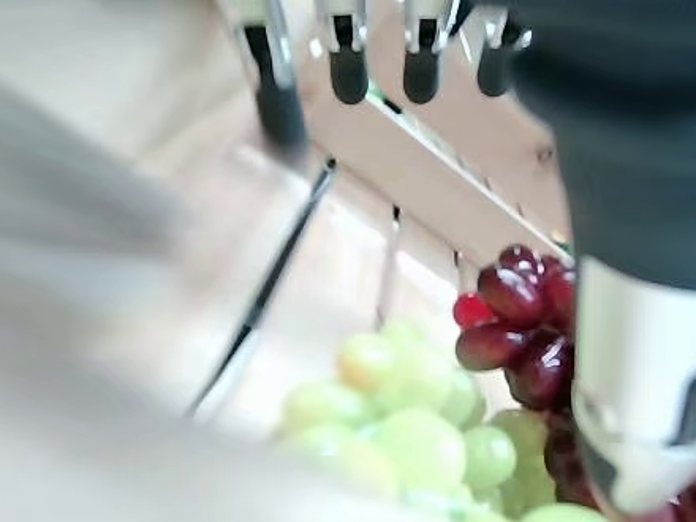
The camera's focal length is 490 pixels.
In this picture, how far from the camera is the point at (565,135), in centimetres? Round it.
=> 6 centimetres
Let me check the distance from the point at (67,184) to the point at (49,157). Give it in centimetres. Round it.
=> 1 centimetre
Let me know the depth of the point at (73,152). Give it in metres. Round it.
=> 0.17 metres
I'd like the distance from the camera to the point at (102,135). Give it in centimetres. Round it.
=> 18 centimetres
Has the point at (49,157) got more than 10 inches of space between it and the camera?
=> no
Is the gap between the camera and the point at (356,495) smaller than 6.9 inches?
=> yes
